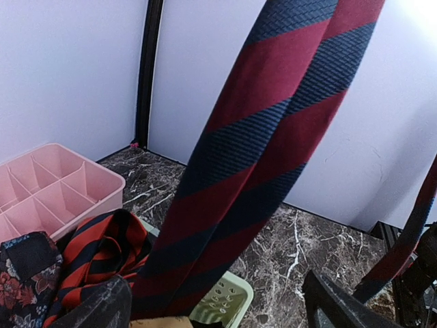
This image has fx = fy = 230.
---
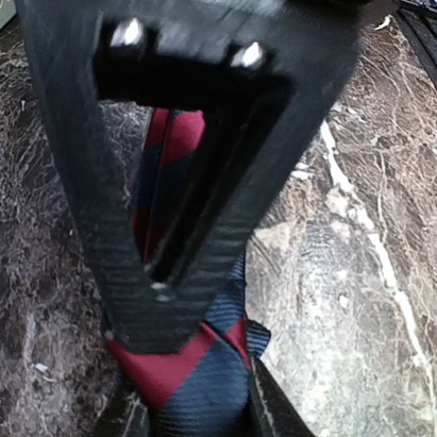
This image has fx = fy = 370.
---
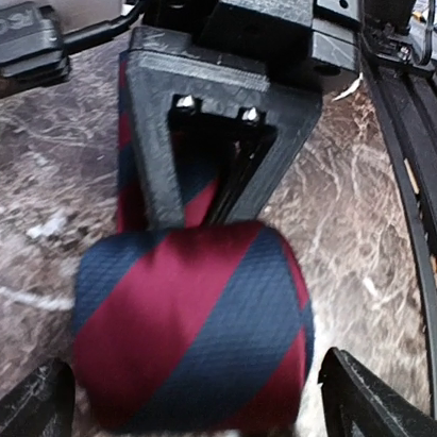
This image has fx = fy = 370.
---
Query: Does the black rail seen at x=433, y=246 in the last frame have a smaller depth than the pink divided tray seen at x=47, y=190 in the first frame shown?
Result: Yes
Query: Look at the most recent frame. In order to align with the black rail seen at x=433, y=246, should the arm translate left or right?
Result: Right
